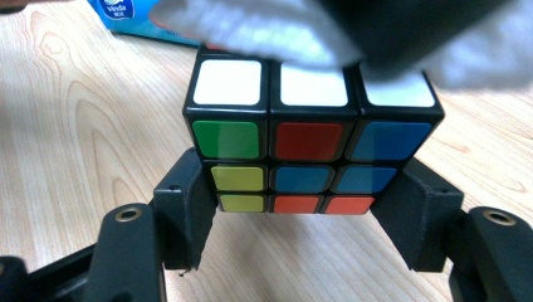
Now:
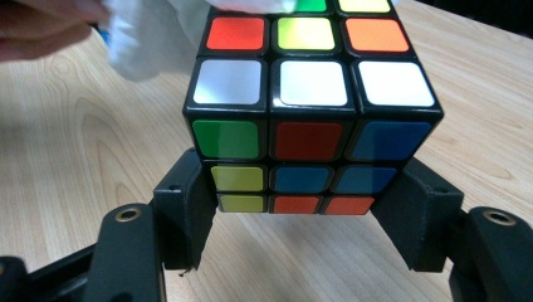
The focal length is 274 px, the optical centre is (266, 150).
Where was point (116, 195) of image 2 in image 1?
[112, 190]
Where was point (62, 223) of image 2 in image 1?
[52, 219]
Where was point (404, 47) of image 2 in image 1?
moved
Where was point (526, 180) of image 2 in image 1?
out of view
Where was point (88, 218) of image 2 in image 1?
[82, 215]
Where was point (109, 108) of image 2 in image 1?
[106, 94]
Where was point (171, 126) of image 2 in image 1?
[173, 118]
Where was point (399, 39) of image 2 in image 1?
moved
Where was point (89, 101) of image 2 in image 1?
[84, 85]
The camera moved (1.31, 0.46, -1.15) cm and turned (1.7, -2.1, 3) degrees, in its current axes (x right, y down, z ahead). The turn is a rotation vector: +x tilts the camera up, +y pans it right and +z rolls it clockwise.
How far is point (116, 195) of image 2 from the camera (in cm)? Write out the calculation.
In image 1: (112, 190)
Lens distortion: small
Without the rotation = (112, 190) rotated by (-1.7, 2.1, -3) degrees = (127, 205)
Parallax in x = 127 - 116 = 11 px
Pixels from centre = 127 - 266 = -139 px
Depth = (focal length × move right - pixels from centre × move ahead) / parallax = (274 × 1.31 - (-139) × (-1.15)) / 11 = (358.94 - 159.85) / 11 = 199.09 / 11 = 18.1 cm
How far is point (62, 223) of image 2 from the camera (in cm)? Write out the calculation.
In image 1: (52, 219)
Lens distortion: small
Without the rotation = (52, 219) rotated by (-1.7, 2.1, -3) degrees = (70, 236)
Parallax in y = 236 - 223 = 13 px
Pixels from centre = 236 - 150 = 86 px
Depth = (focal length × move down - pixels from centre × move ahead) / parallax = (274 × 0.46 - 86 × (-1.15)) / 13 = (126.04 - (-98.9)) / 13 = 224.94 / 13 = 17.3 cm
